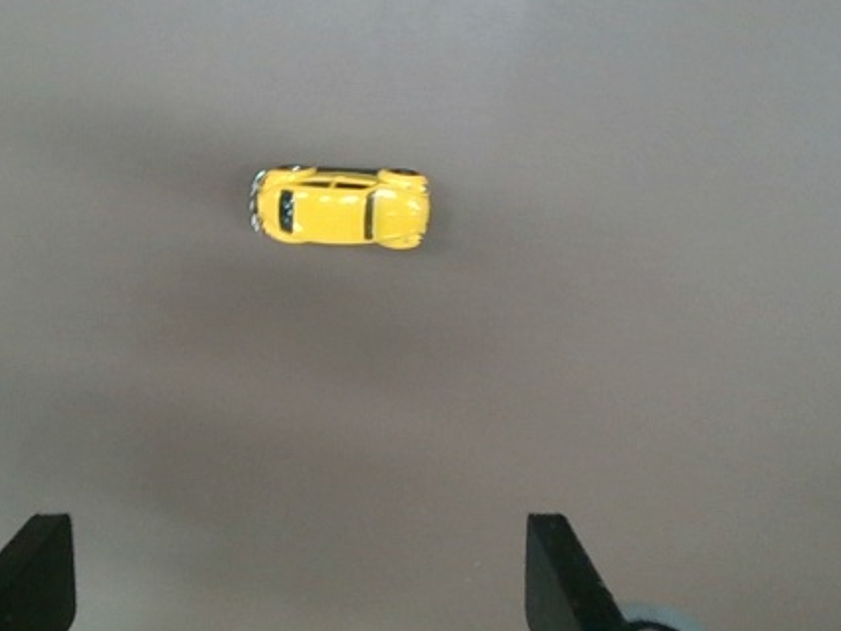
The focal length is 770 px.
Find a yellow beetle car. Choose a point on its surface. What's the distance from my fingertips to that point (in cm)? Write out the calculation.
Where the fingertips would meet: at (302, 529), depth ≈ 16.4 cm
Yellow beetle car: at (301, 202), depth ≈ 45.0 cm
Ahead = object depth − fingertip depth = 45.0 − 16.4 = 28.6 cm
Right of the fingertips ≈ -1.8 cm
Down from the fingertips ≈ -8.4 cm
Total distance = √(ahead² + right² + down²) = √(28.6² + (-1.8)² + (-8.4)²) = 29.9 cm
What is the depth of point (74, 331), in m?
0.509
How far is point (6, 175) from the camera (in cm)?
48.1
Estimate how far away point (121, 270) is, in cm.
49.8
